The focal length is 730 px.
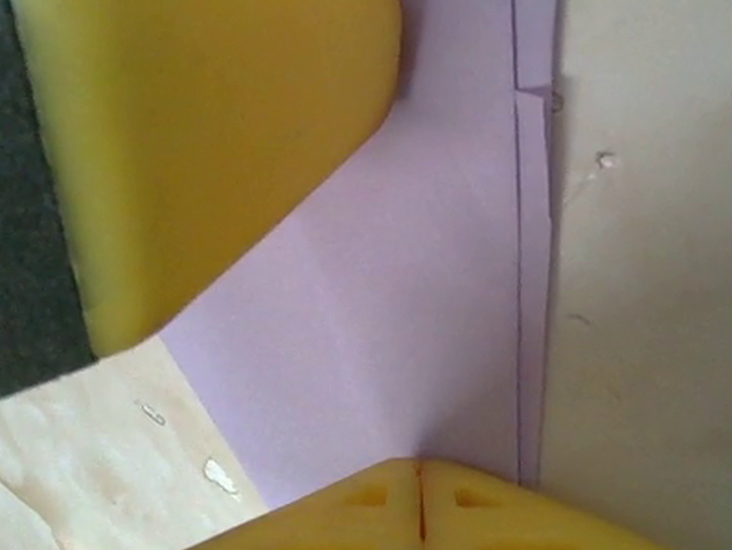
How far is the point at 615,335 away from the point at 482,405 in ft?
0.063

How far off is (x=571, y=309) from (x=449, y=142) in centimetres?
2.2

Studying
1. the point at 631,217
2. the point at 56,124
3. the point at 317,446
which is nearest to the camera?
the point at 56,124

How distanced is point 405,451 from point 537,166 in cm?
4.2

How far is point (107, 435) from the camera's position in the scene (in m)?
0.136

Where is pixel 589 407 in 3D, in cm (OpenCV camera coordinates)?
(2.4, 1.4, 7.9)

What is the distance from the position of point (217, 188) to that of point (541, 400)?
0.145 feet

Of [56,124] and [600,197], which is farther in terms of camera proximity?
[600,197]

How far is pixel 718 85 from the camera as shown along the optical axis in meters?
0.061

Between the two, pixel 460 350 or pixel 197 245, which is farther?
pixel 460 350

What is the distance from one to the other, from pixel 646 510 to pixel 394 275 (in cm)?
3.9

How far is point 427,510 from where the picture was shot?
78 millimetres

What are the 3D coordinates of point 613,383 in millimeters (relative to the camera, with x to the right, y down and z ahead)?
(26, 11, 76)

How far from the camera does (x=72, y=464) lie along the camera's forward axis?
145 millimetres

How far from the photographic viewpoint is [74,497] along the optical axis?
0.149 meters

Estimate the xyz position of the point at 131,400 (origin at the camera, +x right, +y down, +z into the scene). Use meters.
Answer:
(-0.040, 0.021, 0.128)

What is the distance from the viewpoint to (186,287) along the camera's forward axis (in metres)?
0.062

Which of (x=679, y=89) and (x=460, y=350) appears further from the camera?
(x=460, y=350)

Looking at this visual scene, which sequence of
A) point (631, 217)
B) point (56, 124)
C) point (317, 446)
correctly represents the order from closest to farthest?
point (56, 124), point (631, 217), point (317, 446)

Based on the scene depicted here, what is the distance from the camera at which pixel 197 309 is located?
0.111 meters

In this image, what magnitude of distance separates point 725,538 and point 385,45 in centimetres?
6.2

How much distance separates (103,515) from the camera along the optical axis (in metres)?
0.145

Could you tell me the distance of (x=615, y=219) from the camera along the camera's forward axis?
7.1 centimetres
